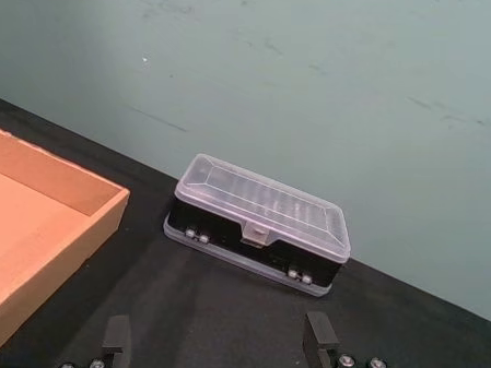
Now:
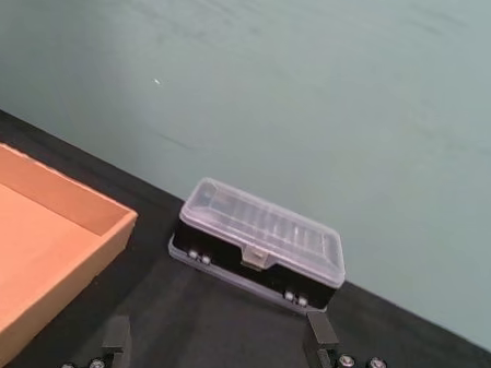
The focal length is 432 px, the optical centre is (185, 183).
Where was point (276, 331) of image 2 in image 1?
[279, 311]
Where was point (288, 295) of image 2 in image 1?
[291, 273]
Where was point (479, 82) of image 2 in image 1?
[479, 51]
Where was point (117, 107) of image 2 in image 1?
[105, 88]
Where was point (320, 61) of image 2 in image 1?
[315, 34]
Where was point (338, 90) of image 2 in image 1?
[333, 63]
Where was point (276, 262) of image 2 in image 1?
[277, 239]
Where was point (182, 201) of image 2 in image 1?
[175, 179]
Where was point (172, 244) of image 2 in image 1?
[167, 222]
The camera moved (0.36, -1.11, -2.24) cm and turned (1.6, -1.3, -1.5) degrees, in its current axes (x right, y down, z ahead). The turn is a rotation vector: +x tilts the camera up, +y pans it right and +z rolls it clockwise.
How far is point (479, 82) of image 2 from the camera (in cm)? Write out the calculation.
Match in image 1: (479, 51)
Lens distortion: small
With the camera's turn undone = (479, 51) rotated by (-1.6, 1.3, 1.5) degrees = (494, 70)
Shift in x = 494 − 479 = 15 px
Pixels from centre = 494 − 185 = 309 px
Depth = (focal length × move right − pixels from centre × move ahead) / shift = (432 × 0.36 − 309 × (-2.24)) / 15 = (155.52 − (-692.16)) / 15 = 847.68 / 15 = 56.5 cm
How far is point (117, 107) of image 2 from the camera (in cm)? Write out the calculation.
Match in image 1: (105, 88)
Lens distortion: small
With the camera's turn undone = (105, 88) rotated by (-1.6, 1.3, 1.5) degrees = (118, 99)
Shift in y = 99 − 107 = -8 px, too small to triangulate
Estimated depth ≈ 79.6 cm
